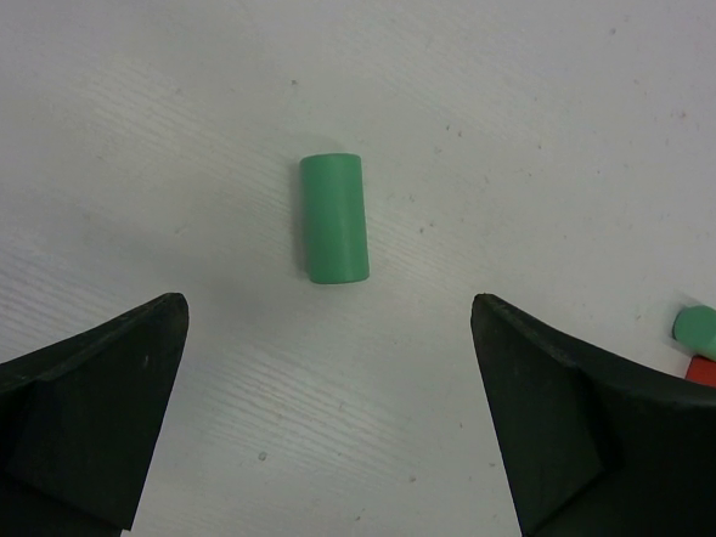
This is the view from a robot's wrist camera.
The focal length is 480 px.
(1) If the green cylinder located at x=333, y=191 is tapped gently on its left side as the camera sees it, so it shifts a bit, are the red block located at x=705, y=372 and the green cylinder located at x=333, y=191 further apart or closer together afterwards?
Solution: closer together
(2) Suppose a toss meant for the green cylinder located at x=333, y=191 hit the red block located at x=705, y=372 instead. Did it go wide to the right or left of the target, as seen by the camera?
Solution: right
